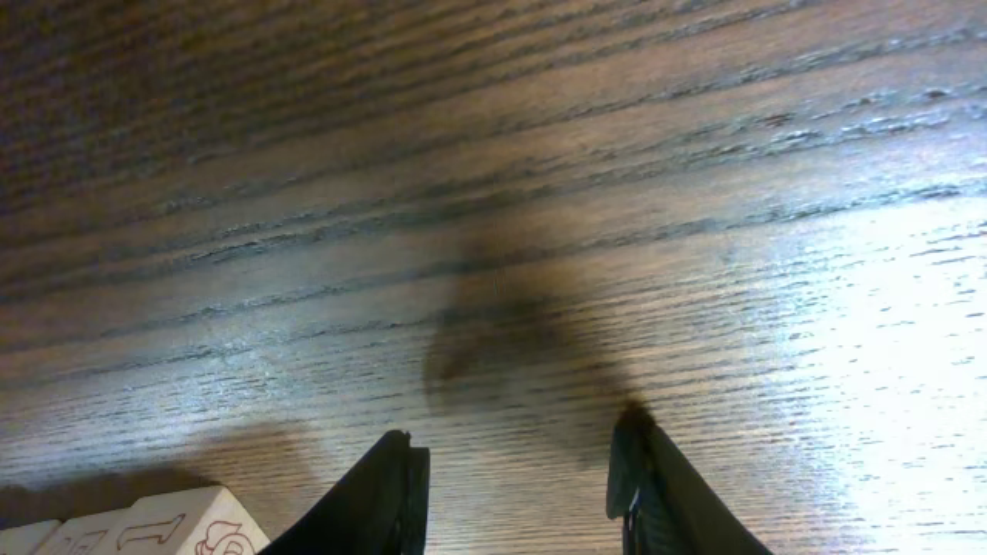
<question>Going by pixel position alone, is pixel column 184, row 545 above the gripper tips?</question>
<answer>no</answer>
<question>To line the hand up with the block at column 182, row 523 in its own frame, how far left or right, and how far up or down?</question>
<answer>left by 2.8 inches, down by 1.2 inches</answer>
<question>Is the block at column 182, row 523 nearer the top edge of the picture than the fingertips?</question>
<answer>no</answer>
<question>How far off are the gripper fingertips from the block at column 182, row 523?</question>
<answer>3.1 inches</answer>
